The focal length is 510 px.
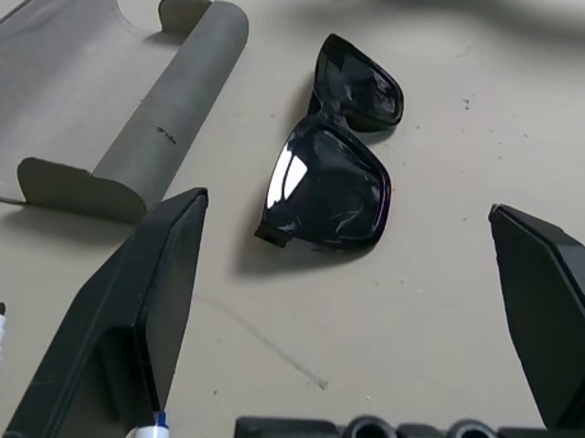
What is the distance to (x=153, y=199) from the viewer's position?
21.6 centimetres

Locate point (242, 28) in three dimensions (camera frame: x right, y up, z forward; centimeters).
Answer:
(-3.0, 11.7, 30.2)

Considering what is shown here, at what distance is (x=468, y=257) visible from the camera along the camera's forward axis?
206 mm

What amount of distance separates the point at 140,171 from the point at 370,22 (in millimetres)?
212

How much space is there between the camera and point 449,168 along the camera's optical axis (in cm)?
24.1

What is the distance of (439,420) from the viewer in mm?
165

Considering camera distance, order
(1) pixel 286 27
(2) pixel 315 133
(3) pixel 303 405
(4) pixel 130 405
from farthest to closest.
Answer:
(1) pixel 286 27 > (2) pixel 315 133 > (3) pixel 303 405 > (4) pixel 130 405

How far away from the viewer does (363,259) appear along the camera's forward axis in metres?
0.21

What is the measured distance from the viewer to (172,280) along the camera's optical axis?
0.10 meters

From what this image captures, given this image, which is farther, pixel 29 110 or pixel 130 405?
pixel 29 110

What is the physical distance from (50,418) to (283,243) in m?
0.14

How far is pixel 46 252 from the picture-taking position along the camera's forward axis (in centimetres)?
20.4

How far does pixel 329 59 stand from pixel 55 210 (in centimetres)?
15.9

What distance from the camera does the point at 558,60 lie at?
0.32 metres

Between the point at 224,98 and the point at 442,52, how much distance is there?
0.14m

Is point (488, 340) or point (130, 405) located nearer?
point (130, 405)

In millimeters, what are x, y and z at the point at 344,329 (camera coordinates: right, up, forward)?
(19, -40, 185)

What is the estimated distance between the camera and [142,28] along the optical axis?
0.32m

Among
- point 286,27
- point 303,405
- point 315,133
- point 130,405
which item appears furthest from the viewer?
point 286,27

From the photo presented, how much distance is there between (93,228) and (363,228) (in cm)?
11.4

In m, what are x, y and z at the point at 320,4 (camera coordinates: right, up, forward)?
(0.020, 0.156, 0.356)

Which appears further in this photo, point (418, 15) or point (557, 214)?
point (418, 15)
